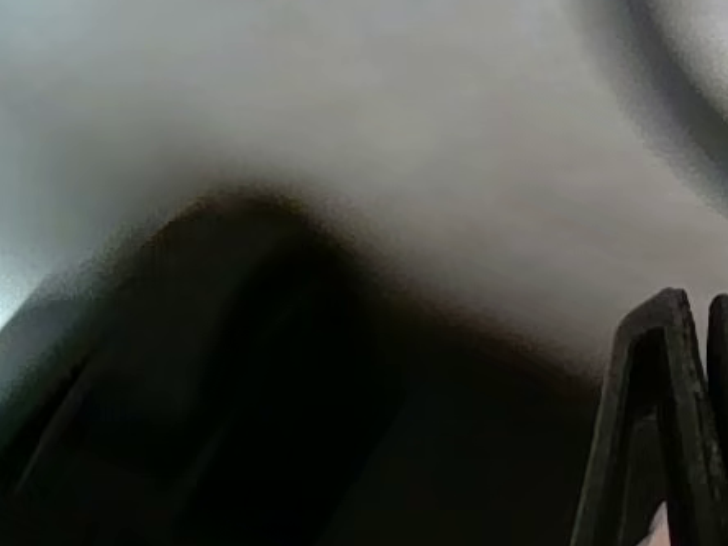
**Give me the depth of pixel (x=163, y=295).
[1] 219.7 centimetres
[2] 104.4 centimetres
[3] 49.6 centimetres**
[3]

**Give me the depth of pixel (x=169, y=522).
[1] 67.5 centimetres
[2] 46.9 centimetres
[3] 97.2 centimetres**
[2]

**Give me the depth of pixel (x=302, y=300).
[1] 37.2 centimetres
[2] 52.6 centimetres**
[2]

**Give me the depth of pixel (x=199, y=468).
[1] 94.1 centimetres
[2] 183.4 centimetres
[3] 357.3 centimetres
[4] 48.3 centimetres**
[4]

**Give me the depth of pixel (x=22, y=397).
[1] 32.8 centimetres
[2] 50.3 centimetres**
[2]

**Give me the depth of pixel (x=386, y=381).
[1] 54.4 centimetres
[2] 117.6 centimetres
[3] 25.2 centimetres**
[1]

